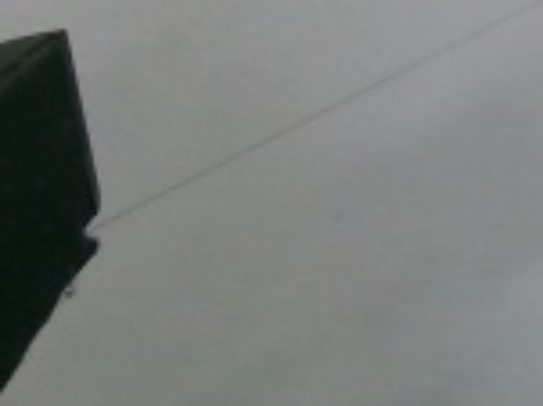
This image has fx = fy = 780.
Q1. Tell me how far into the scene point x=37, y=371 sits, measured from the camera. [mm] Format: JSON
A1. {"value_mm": 171}

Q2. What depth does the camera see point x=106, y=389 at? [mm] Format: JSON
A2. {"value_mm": 169}

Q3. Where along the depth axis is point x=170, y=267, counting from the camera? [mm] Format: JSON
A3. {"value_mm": 177}

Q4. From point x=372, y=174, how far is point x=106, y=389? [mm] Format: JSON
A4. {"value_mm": 71}

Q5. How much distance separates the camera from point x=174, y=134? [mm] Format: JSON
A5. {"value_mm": 187}

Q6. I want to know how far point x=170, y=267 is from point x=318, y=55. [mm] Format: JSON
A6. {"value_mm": 61}

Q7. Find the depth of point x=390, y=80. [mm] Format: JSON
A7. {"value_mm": 189}

